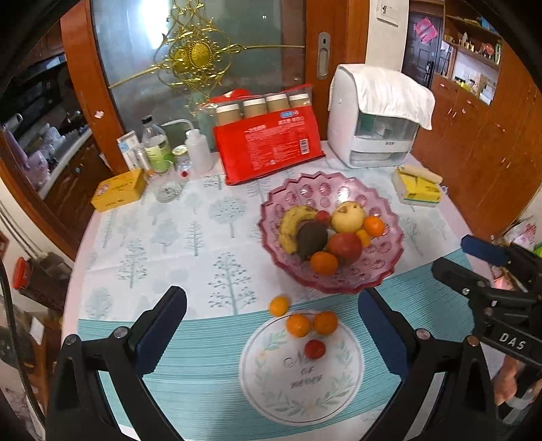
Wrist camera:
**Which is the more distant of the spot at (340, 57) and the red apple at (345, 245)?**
the spot at (340, 57)

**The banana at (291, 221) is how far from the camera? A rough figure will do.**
approximately 38 centimeters

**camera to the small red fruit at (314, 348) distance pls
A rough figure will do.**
approximately 27 centimeters

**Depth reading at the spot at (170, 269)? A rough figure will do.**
approximately 39 centimeters

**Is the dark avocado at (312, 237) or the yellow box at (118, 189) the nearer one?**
the dark avocado

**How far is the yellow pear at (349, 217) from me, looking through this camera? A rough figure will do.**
approximately 38 centimeters

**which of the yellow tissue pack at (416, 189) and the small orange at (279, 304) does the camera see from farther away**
the yellow tissue pack

